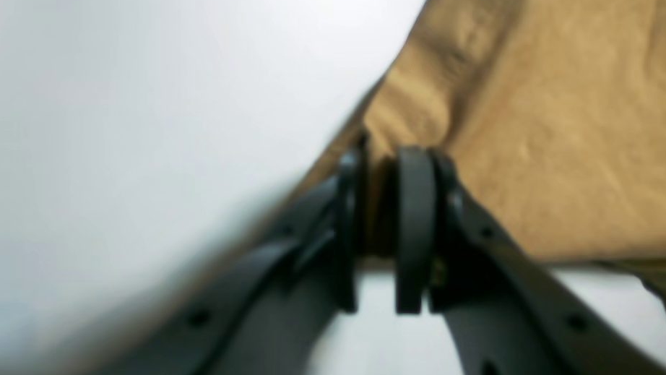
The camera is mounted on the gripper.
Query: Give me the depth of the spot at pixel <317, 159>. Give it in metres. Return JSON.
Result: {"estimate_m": 0.12}
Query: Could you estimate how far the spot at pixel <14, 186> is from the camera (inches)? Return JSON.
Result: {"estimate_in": 4}
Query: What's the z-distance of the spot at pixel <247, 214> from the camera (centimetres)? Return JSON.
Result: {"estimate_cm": 12}
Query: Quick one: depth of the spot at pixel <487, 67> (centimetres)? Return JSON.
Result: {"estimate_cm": 13}
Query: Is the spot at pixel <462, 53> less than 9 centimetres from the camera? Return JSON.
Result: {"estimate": false}
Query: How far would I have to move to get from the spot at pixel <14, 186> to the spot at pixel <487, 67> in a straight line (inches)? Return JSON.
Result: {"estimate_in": 5}
